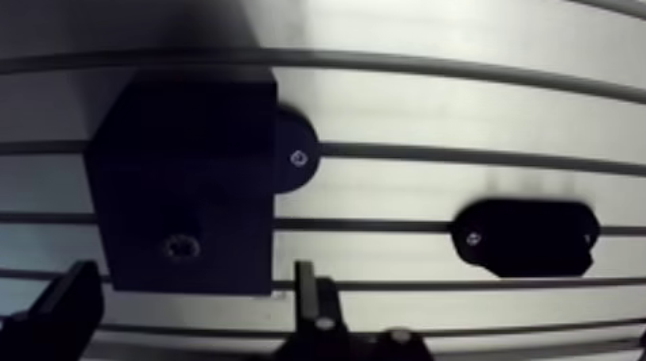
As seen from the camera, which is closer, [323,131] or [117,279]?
[117,279]

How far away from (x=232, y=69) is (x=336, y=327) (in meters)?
0.154

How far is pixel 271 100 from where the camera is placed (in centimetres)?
22.7

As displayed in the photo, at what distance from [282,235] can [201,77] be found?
0.107m

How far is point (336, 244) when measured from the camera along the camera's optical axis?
0.306 meters

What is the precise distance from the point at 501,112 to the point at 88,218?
0.244 meters

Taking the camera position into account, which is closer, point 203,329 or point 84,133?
point 84,133

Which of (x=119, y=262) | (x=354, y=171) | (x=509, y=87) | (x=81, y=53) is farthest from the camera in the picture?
(x=354, y=171)

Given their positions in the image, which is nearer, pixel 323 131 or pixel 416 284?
pixel 323 131

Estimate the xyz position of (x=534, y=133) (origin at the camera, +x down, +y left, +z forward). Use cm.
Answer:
(-2.8, -11.7, 27.1)

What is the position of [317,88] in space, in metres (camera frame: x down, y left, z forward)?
(-0.045, 0.002, 0.251)

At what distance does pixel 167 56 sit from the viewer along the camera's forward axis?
0.238 metres

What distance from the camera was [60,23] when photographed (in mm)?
218

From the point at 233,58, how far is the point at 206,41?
1.7 cm

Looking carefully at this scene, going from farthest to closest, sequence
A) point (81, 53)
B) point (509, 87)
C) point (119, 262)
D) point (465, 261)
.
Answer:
point (465, 261), point (509, 87), point (81, 53), point (119, 262)

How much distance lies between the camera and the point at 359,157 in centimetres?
27.6

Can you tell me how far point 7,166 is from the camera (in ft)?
0.850

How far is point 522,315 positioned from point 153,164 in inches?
11.58

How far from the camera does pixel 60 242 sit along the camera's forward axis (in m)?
0.293

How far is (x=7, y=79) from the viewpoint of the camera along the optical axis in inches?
9.07

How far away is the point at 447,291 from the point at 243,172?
7.91 inches

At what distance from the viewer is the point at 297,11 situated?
0.747 feet

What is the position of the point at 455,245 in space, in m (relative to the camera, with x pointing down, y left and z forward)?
(0.038, -0.080, 0.302)
